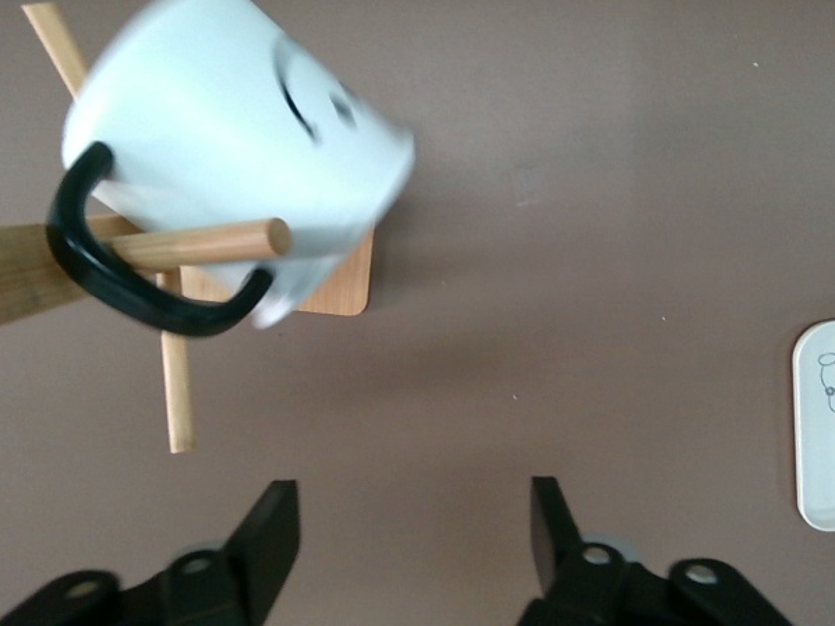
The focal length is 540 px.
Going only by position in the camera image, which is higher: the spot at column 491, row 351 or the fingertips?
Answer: The spot at column 491, row 351 is higher in the camera image.
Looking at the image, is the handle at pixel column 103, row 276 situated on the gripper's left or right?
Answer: Left.
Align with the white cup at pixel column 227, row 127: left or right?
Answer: Going by the photo, left.
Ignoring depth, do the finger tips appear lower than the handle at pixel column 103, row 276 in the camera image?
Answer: Yes.
